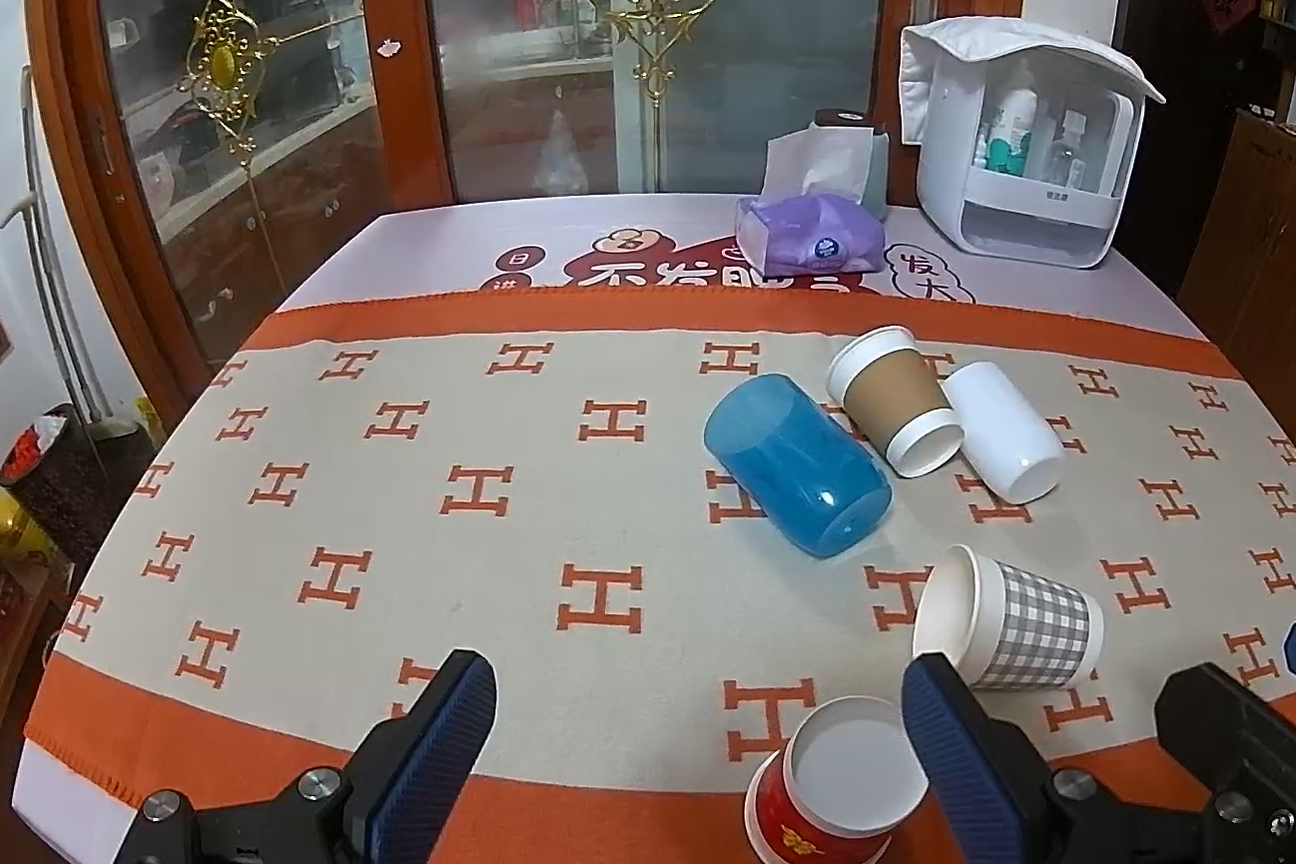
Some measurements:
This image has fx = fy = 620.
Input: If the camera turned away from the grey checked paper cup @ (1012, 620) by mistake, from which edge of the view would the grey checked paper cup @ (1012, 620) leave, left or right?
Output: right
Input: For the red paper cup @ (833, 790) and the purple tissue pack to be equally far from the camera by moving only the purple tissue pack, should the purple tissue pack go toward the camera or away from the camera?
Output: toward the camera
Input: If the grey checked paper cup @ (1012, 620) and the blue plastic cup @ (798, 475) swapped places, which way would the grey checked paper cup @ (1012, 620) have to move across the image, left or right?
Output: left
Input: Turned upside down by a half turn, would the image show the white cup @ (1002, 443) in its left half?
Output: yes
Input: A rope from the camera is just long enough to reach the purple tissue pack. Would it reach the brown paper cup @ (898, 411) too?
Output: yes
Input: To retreat from the white storage box @ (1022, 159), should a gripper at the image's centre head right or left in the picture?
Output: left
